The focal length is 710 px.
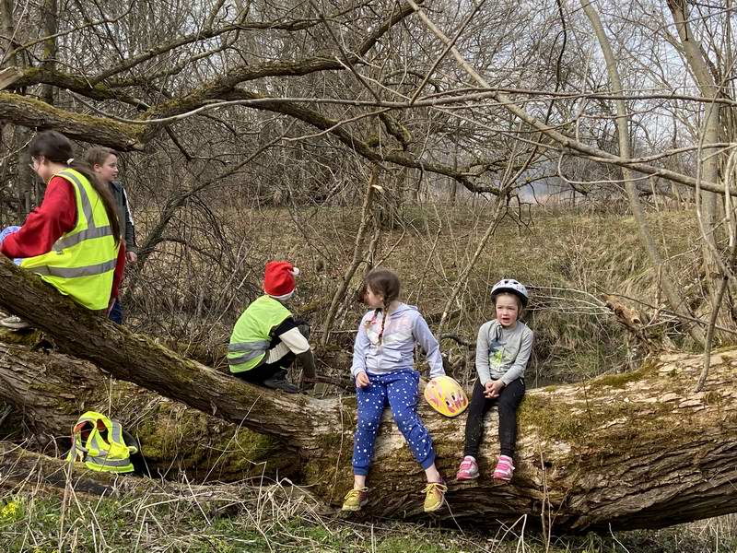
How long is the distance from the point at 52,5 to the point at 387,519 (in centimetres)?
509

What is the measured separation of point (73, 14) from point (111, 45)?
45cm

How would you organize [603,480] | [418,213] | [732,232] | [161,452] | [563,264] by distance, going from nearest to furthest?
[732,232] < [603,480] < [161,452] < [418,213] < [563,264]

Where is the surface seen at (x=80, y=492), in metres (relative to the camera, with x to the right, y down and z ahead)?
(-1.46, 1.10, 3.58)

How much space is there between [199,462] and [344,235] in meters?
3.77

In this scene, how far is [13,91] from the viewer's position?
5.36 metres

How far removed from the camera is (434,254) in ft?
22.2

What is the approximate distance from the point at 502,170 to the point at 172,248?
141 inches

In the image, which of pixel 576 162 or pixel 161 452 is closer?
pixel 161 452

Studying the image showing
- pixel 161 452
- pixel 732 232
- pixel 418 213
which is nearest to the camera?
pixel 732 232

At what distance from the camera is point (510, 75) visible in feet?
22.7

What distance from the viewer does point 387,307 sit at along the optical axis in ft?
13.6

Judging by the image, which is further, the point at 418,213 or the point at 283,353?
the point at 418,213

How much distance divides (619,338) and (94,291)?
23.7ft

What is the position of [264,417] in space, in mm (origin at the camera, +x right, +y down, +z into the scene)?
(-594, 811, 4043)

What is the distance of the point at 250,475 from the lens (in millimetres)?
4184

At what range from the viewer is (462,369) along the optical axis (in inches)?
287

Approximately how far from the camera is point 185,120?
707 centimetres

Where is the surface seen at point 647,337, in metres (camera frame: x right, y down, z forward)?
(1.65, 0.36, 4.16)

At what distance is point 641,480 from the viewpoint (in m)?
3.54

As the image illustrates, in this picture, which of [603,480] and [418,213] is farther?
[418,213]

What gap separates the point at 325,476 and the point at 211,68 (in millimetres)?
4964

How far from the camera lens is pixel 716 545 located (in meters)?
4.43
